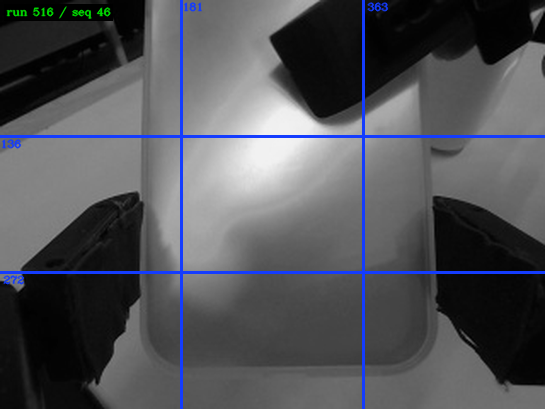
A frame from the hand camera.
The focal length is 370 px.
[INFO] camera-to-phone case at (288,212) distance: 9 centimeters.
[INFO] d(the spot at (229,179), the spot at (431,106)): 23 centimeters.
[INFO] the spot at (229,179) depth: 9 centimeters.
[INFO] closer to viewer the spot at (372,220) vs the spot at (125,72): The spot at (372,220).
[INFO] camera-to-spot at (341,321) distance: 9 centimeters.
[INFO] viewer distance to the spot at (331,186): 9 centimeters.
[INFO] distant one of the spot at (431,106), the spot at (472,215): The spot at (431,106).
